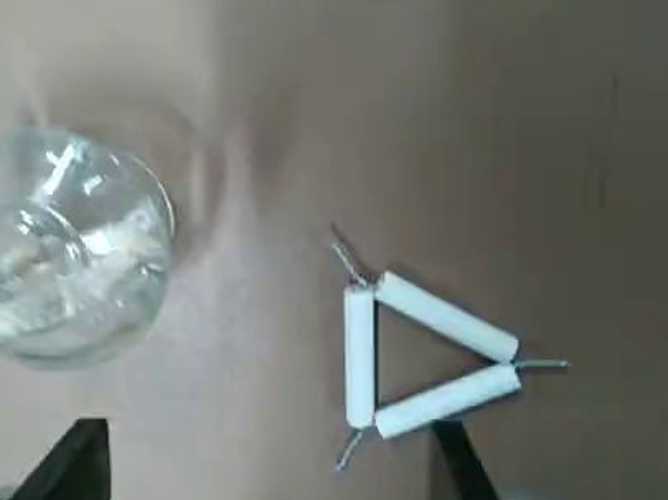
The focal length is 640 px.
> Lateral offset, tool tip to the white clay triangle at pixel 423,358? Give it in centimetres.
right 5.1
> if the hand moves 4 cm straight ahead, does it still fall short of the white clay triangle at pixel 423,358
yes
